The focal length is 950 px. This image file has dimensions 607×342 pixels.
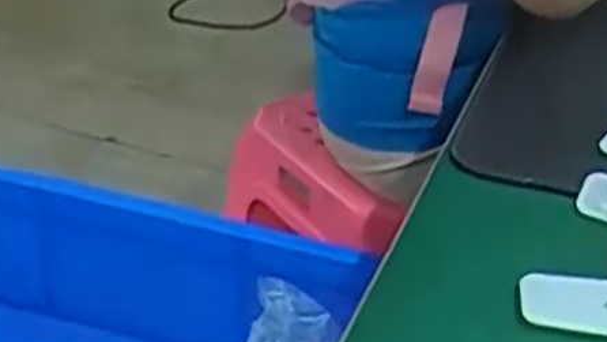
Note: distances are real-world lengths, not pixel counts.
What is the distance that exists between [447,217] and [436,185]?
0.144 feet

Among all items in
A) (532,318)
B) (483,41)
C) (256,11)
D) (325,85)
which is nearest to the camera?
(532,318)

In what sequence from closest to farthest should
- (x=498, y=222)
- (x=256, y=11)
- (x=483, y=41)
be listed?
(x=498, y=222)
(x=483, y=41)
(x=256, y=11)

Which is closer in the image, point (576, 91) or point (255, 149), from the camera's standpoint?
point (576, 91)

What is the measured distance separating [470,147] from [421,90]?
0.840 feet

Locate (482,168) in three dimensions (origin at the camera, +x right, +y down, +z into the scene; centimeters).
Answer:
(11.9, -0.2, 62.7)

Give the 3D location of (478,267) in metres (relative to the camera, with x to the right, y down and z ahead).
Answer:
(0.099, 0.055, 0.533)

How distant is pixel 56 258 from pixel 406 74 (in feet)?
1.19

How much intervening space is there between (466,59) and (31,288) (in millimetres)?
457

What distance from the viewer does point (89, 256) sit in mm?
836

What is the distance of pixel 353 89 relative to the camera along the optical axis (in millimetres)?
937

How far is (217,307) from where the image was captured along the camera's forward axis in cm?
81.6

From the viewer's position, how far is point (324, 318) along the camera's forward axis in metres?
0.67

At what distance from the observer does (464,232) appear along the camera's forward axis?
562mm

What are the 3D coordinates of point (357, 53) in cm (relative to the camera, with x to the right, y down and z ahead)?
(5.4, -11.6, 94.0)

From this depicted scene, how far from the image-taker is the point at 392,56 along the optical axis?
0.92m

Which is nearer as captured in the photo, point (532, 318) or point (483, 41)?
point (532, 318)

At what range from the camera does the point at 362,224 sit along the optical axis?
1003 millimetres

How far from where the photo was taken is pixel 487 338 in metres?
0.50

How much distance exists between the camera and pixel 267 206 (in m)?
1.14

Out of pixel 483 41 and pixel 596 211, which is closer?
pixel 596 211

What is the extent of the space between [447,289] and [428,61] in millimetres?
403

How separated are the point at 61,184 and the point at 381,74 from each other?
0.31m
